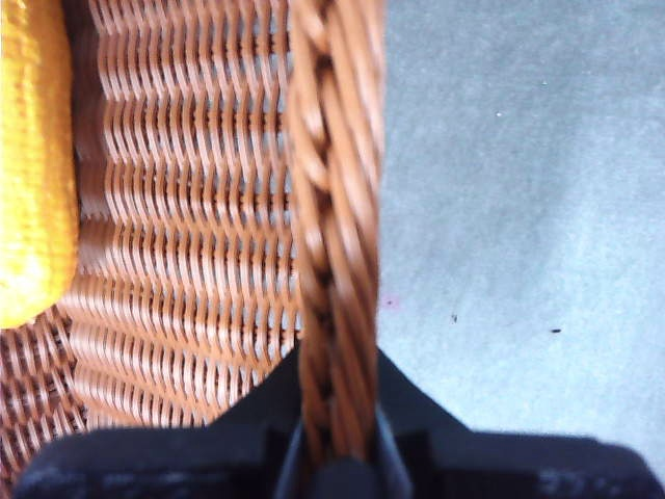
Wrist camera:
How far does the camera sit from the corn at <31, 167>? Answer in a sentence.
The range from the camera to the corn at <31, 167> is 0.188 meters.
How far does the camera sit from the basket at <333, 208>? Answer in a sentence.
The range from the camera to the basket at <333, 208> is 0.080 meters.
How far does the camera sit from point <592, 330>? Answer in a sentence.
The range from the camera to point <592, 330> is 0.262 meters.
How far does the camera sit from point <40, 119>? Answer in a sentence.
The range from the camera to point <40, 119> is 0.188 meters.
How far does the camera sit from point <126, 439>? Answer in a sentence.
The range from the camera to point <126, 439> is 0.056 meters.
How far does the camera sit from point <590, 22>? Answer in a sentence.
The range from the camera to point <590, 22> is 0.238 meters.
